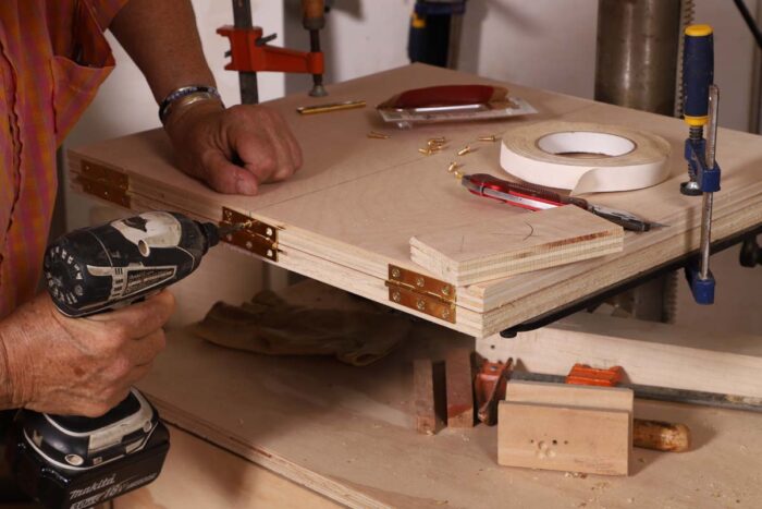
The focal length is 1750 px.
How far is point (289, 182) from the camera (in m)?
1.50
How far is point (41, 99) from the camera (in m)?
1.48
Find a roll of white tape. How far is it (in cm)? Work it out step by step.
Pixel: (585, 156)
Opposite edges: (502, 152), (665, 162)
Size in pixels = sqrt((665 - 502)^2 + (162 - 152)^2) = 163 px
Actual size ≈ 13.7 cm
Distance = focal length * actual size / size in pixels = 1750 * 13.7 / 163 = 147.1 cm
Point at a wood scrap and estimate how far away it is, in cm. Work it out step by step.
Pixel: (515, 245)
Opposite edges: (410, 258), (622, 230)
Size in pixels = sqrt((622 - 410)^2 + (258 - 230)^2) = 214 px
Actual size ≈ 15.9 cm
Distance = focal length * actual size / size in pixels = 1750 * 15.9 / 214 = 130.0 cm
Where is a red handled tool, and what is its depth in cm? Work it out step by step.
Pixel: (544, 200)
Opposite edges: (451, 171), (662, 226)
Size in pixels = sqrt((662 - 451)^2 + (226 - 171)^2) = 218 px
Actual size ≈ 17.7 cm
Distance = focal length * actual size / size in pixels = 1750 * 17.7 / 218 = 142.1 cm
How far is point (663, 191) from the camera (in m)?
1.45
